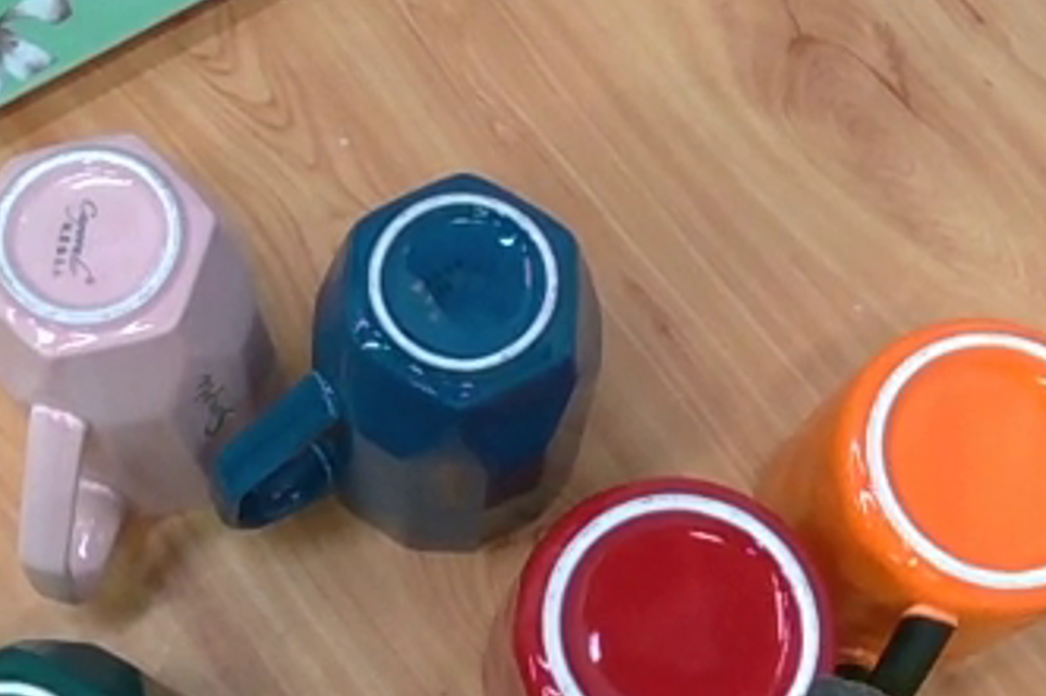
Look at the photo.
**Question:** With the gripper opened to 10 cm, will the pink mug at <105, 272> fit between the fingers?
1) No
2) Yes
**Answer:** 2) Yes

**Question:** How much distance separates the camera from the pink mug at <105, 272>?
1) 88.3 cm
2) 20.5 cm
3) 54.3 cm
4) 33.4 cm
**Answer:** 4) 33.4 cm

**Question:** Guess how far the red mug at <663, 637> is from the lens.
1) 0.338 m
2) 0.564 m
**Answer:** 1) 0.338 m

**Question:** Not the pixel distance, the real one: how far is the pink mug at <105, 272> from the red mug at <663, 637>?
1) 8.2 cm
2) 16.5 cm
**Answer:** 2) 16.5 cm

